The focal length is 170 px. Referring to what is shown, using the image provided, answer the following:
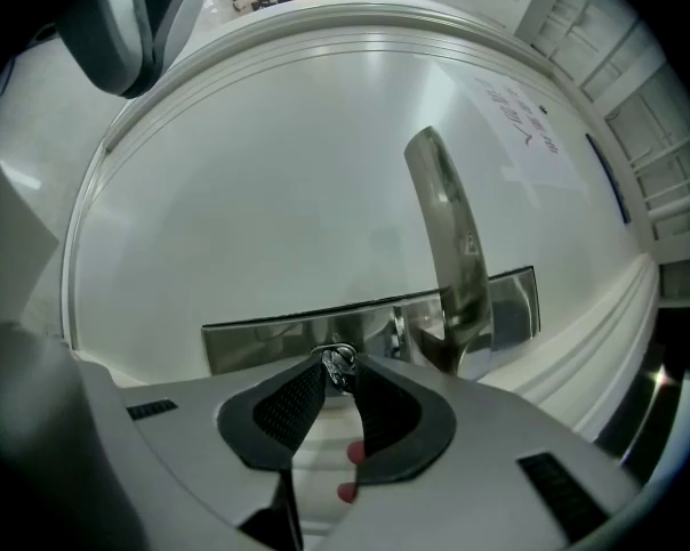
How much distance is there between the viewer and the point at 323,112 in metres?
0.156

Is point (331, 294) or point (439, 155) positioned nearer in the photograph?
point (439, 155)

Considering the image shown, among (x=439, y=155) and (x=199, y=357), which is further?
(x=199, y=357)

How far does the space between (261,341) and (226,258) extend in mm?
84

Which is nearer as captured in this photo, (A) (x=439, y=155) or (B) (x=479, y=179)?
(A) (x=439, y=155)

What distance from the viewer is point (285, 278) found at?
0.138m

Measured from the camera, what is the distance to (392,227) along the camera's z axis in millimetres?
137

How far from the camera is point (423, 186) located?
0.078m

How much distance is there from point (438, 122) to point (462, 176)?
0.081 metres

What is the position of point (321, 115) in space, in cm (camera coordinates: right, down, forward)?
(-2.6, -18.6, 15.5)

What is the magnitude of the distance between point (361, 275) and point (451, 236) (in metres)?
0.076

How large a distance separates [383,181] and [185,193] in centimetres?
23.6

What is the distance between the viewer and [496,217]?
0.133m

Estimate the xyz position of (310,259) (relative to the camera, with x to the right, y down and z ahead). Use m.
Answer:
(-0.028, -0.013, 0.138)

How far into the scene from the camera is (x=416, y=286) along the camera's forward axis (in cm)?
13.1

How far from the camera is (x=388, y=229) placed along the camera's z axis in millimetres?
137

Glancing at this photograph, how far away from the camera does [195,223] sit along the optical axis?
14.9 cm

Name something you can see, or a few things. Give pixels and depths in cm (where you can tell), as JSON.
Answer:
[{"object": "steel lock plate", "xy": [282, 329], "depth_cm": 12.8}, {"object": "handle", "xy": [446, 243], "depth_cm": 7.2}, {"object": "ring", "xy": [339, 366]}]
